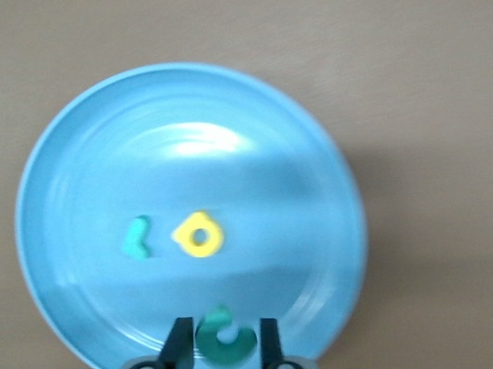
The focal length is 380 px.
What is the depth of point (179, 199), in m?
0.226
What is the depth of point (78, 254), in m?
0.233
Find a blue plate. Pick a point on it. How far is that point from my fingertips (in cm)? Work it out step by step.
Where the fingertips would meet: at (225, 339), depth ≈ 16.4 cm
Blue plate: at (166, 143), depth ≈ 22.0 cm
Forward = object depth − fingertip depth = 22.0 − 16.4 = 5.6 cm
Right of the fingertips ≈ -3.8 cm
Down from the fingertips ≈ -9.3 cm
Distance = √(forward² + right² + down²) = √(5.6² + (-3.8)² + (-9.3)²) = 11.5 cm
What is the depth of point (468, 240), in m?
0.222
